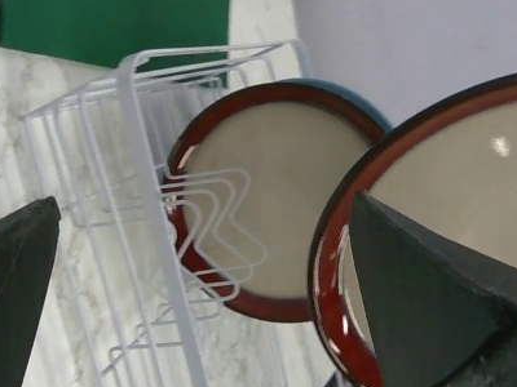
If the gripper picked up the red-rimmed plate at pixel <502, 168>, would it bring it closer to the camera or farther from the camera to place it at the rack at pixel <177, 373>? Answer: farther
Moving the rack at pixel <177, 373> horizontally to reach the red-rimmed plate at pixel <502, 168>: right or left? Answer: right
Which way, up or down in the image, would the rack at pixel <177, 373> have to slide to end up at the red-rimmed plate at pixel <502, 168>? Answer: up
